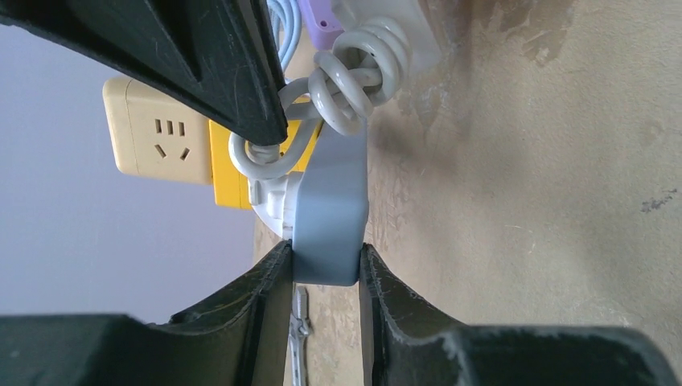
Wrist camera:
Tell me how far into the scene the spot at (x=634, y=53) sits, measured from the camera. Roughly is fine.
13 cm from the camera.

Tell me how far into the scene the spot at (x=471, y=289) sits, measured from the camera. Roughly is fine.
20 cm from the camera.

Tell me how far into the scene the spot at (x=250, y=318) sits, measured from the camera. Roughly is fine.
7 cm from the camera.

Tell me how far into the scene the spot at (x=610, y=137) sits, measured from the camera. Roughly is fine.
14 cm from the camera.

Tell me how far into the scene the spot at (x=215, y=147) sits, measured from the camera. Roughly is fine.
19 cm from the camera.

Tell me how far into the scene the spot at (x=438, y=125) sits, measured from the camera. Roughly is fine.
23 cm from the camera.

